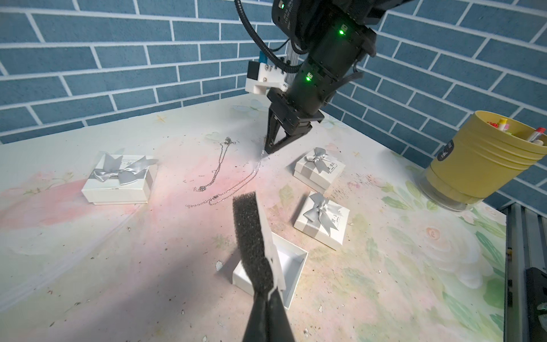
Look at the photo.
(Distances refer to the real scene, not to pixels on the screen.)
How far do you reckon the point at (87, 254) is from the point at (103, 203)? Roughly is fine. 7 cm
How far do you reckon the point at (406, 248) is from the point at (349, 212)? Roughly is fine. 10 cm
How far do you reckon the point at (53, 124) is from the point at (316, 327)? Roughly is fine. 56 cm
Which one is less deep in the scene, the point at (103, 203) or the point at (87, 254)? The point at (87, 254)
